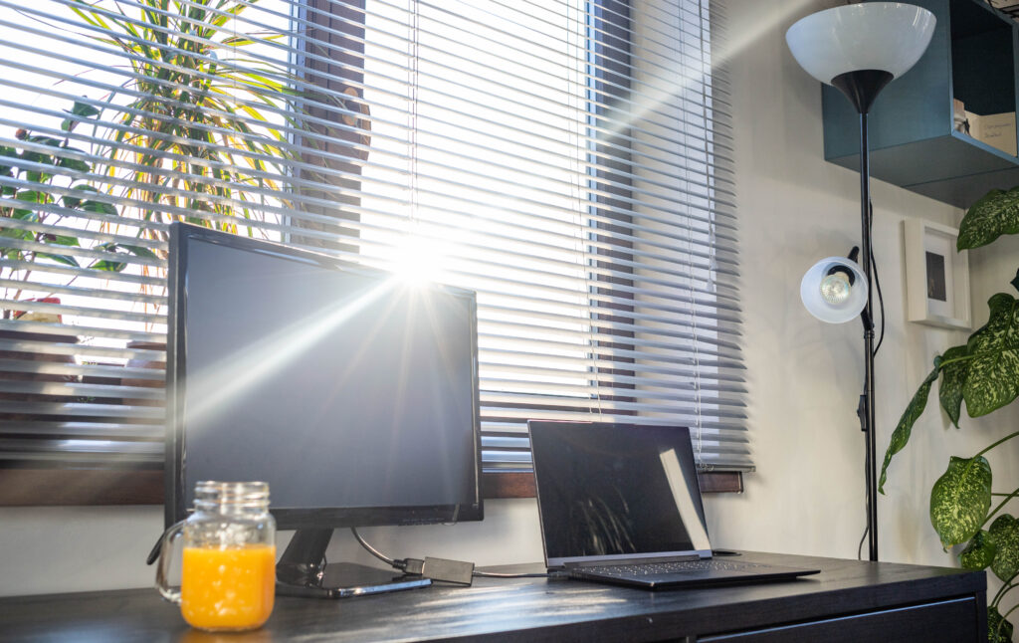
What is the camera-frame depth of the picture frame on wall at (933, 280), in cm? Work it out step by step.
Edges: (934, 222), (939, 328)
Real span parallel to the image plane ~ 34.0 cm
Span in pixels = sqrt((939 - 934)**2 + (328 - 222)**2) = 106 px
Focal length ~ 880 px
Depth = focal length * real span / span in pixels = 880 * 34.0 / 106 = 282.3 cm
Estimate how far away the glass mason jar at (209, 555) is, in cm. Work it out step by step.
Edges: (215, 480), (215, 631)
Real span parallel to the image plane ~ 15.3 cm
Span in pixels = 631 - 480 = 151 px
Depth = focal length * real span / span in pixels = 880 * 15.3 / 151 = 89.2 cm
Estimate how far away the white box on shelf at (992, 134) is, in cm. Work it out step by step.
Edges: (969, 134), (1016, 134)
Real span parallel to the image plane ~ 14.6 cm
Span in pixels = 1016 - 969 = 47 px
Depth = focal length * real span / span in pixels = 880 * 14.6 / 47 = 273.4 cm
